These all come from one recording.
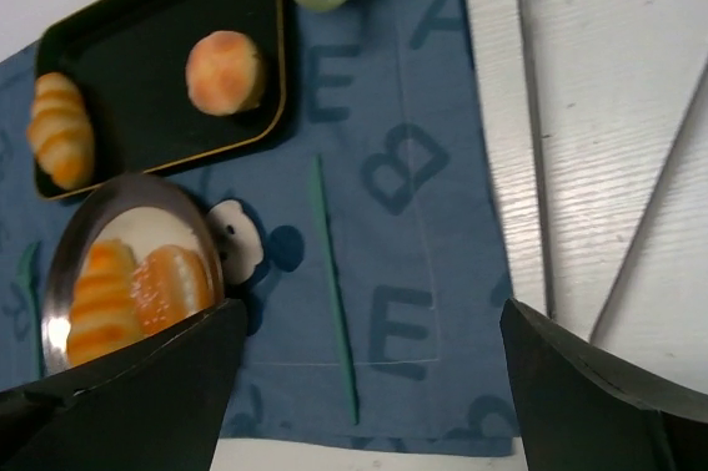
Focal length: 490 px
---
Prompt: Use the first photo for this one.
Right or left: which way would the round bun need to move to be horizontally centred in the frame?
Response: Right

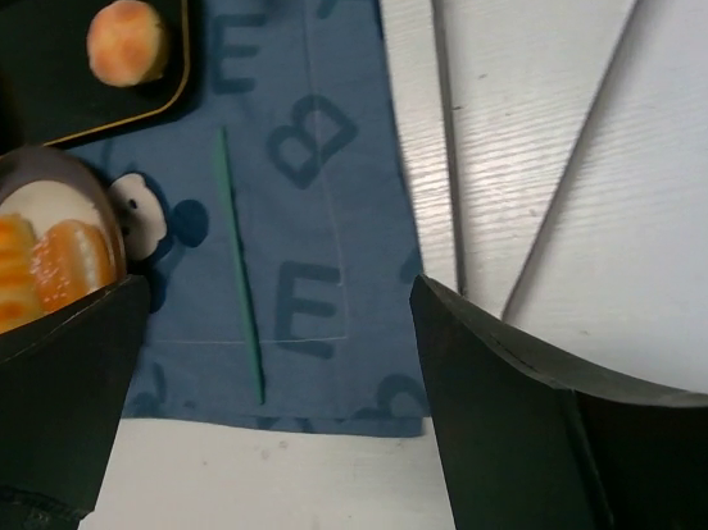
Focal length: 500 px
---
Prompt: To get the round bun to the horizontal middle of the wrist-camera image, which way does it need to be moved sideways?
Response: Right

